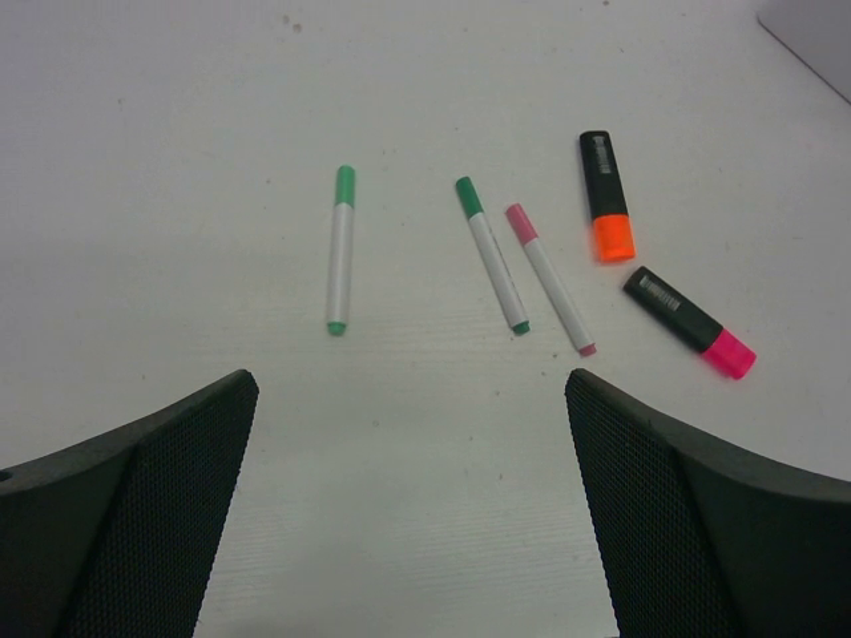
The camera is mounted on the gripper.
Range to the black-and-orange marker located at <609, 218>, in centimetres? 38.1 cm
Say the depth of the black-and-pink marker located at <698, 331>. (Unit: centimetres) 37.0 cm
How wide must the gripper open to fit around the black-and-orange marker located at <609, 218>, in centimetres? 2.5 cm
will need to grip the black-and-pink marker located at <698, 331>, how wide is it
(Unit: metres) 0.025 m
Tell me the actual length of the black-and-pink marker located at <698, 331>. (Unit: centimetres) 10.6 cm
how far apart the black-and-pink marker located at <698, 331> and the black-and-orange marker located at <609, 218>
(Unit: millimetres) 103 mm
